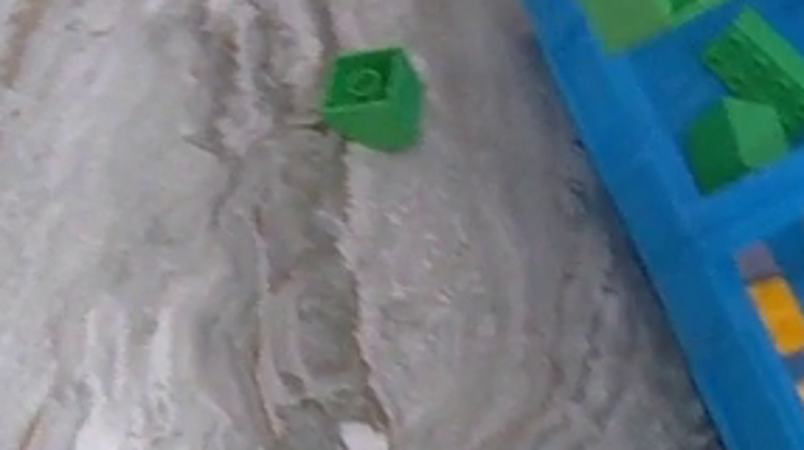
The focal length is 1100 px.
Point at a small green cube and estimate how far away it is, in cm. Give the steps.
Position in the image: (372, 97)
Opposite edges: (324, 98), (423, 98)
Size in the image = 423 − 324 = 99 px
Physical size ≈ 4.0 cm
Distance = focal length × physical size ÷ size in the image = 1100 × 4.0 ÷ 99 = 44.4 cm
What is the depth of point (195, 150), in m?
0.42
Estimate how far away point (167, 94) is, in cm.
42.9
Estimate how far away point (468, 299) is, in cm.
43.9
